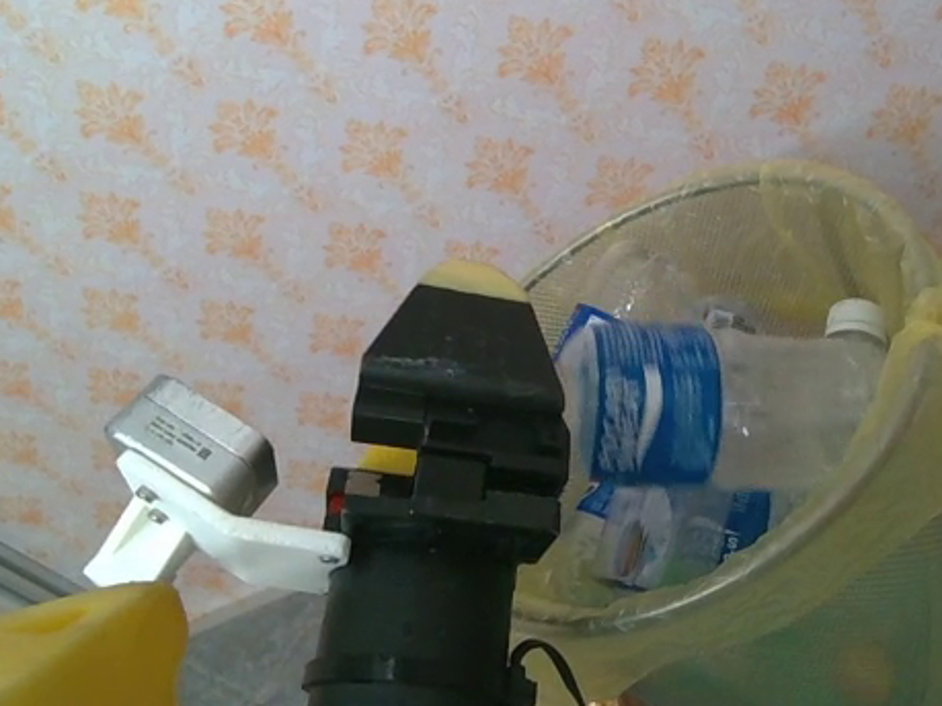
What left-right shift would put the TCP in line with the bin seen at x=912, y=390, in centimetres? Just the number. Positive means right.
+11.2
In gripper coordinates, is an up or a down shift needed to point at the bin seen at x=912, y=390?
down
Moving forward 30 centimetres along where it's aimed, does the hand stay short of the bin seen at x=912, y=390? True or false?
false
